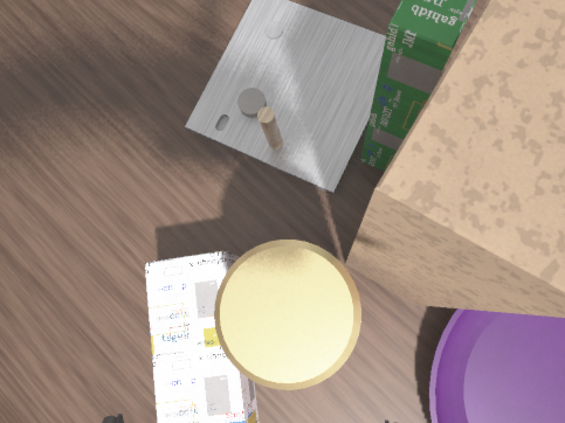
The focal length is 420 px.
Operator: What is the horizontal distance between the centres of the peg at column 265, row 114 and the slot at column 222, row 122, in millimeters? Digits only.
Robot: 47
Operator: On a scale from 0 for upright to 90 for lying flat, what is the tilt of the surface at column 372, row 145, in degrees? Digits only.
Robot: 0
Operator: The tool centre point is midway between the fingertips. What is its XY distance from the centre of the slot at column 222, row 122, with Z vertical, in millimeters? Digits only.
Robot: 183
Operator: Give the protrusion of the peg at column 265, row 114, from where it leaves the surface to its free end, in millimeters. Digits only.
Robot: 51
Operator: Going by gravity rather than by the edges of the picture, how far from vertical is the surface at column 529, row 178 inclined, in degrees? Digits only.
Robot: 90
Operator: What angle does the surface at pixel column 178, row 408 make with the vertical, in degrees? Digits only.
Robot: 90
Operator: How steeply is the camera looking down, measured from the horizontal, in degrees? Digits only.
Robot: 77
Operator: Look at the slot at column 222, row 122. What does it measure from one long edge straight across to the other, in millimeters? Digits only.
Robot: 8
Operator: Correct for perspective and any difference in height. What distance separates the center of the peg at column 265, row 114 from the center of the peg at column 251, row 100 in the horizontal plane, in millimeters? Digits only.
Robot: 37
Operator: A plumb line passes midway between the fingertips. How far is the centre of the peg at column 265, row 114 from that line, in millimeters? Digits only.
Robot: 154
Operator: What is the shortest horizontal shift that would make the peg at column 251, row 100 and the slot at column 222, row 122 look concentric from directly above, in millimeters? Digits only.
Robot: 28
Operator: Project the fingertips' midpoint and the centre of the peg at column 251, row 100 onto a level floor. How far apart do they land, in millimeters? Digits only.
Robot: 189
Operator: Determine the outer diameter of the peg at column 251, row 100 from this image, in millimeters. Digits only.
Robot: 22
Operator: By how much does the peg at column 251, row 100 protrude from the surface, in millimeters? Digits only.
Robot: 7
